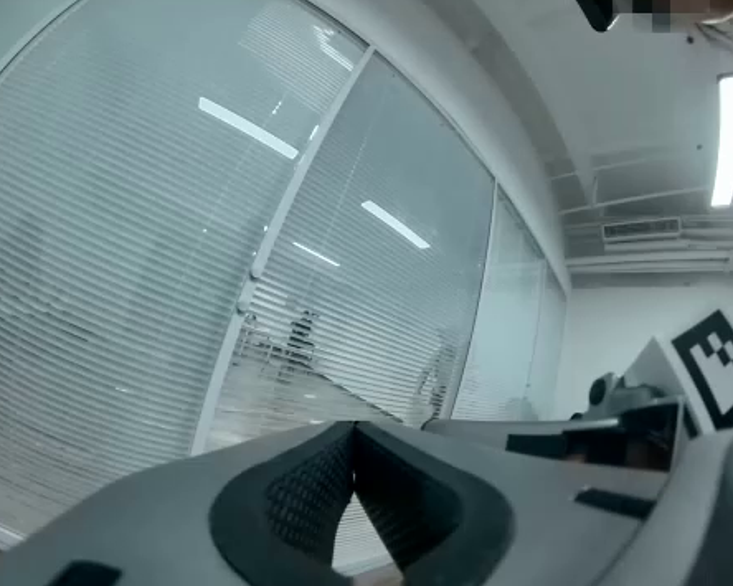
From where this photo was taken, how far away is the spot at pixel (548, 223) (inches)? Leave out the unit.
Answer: 88.8
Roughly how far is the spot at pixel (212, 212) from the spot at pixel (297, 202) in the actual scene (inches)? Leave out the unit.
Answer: 10.9
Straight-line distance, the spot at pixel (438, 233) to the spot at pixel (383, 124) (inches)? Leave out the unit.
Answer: 22.5
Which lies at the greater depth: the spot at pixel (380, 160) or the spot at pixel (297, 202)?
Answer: spot at pixel (380, 160)
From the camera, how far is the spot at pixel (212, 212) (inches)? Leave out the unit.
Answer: 24.5
